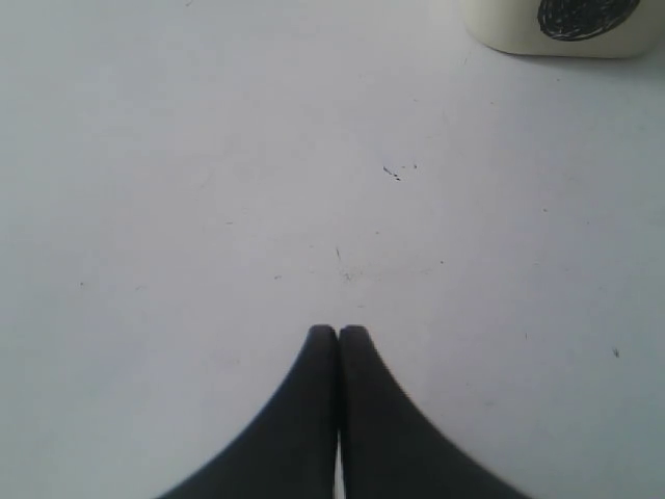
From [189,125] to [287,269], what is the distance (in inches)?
5.76

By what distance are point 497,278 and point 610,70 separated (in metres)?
0.254

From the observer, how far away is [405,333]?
0.837ft

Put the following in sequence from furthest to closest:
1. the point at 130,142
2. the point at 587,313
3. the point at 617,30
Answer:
1. the point at 617,30
2. the point at 130,142
3. the point at 587,313

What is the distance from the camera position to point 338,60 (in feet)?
1.382

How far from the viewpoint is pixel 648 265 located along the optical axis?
29.7 cm

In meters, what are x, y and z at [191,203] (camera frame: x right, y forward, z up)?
(-0.084, 0.311, 0.014)

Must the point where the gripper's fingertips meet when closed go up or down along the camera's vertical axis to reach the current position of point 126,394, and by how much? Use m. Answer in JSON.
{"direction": "down", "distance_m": 0.042}

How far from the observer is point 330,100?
38.8 cm

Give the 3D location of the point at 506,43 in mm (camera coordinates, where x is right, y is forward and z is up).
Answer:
(145, 426, 151)

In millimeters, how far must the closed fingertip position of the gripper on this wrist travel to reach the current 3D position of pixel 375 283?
158

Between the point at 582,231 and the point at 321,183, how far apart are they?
0.162m

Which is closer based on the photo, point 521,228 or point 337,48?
point 521,228

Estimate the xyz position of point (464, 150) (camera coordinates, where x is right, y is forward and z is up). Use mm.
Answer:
(93, 356, 53)

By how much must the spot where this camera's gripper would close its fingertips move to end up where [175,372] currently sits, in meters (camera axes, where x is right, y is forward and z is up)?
(-0.072, 0.114, -0.034)

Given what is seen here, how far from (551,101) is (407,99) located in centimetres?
11.1

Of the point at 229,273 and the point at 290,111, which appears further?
the point at 290,111

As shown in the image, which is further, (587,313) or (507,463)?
(587,313)

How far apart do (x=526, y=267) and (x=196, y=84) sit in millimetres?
271

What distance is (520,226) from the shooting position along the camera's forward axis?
0.312 meters

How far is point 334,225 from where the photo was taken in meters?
0.305

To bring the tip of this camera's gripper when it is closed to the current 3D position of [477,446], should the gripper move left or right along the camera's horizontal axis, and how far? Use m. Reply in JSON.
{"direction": "right", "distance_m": 0.062}

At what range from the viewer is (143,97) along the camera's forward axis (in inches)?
15.05

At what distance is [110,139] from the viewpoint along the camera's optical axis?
1.142 ft

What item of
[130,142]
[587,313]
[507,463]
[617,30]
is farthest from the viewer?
[617,30]

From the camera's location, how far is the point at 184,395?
22.8 centimetres

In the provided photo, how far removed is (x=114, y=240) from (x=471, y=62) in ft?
1.009
